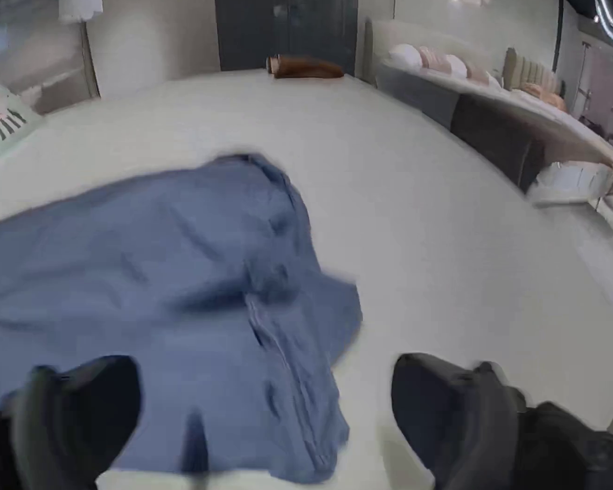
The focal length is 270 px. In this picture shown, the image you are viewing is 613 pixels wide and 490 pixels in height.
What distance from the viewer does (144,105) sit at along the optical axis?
25.73 inches

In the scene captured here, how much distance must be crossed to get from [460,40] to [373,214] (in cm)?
355.4

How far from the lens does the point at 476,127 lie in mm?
1301

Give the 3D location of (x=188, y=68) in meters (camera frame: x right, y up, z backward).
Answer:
(-1.136, 1.782, -2.083)

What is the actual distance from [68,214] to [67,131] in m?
0.604

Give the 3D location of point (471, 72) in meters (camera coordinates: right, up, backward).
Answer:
(1.878, 1.813, -2.155)

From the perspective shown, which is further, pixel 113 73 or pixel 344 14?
pixel 344 14

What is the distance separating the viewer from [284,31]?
2095mm

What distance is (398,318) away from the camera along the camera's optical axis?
0.662ft

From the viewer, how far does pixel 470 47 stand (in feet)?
7.366

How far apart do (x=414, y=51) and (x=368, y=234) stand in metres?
2.762

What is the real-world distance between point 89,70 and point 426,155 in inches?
119.61

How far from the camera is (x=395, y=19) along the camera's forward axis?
214.0cm

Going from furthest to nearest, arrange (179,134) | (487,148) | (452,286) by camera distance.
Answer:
1. (487,148)
2. (179,134)
3. (452,286)

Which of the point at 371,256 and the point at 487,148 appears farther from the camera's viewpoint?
the point at 487,148

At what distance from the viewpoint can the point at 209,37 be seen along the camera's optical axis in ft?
6.378

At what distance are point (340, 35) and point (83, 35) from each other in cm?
268.3

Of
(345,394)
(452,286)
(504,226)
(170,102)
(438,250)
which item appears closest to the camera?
(345,394)

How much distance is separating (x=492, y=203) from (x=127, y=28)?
3086 mm

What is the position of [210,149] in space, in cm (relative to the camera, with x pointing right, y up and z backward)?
(-15.4, 15.5, -39.2)

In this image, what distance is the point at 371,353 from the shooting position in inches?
7.09

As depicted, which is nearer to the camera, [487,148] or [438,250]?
[438,250]

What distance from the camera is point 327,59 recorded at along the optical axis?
2.407 metres
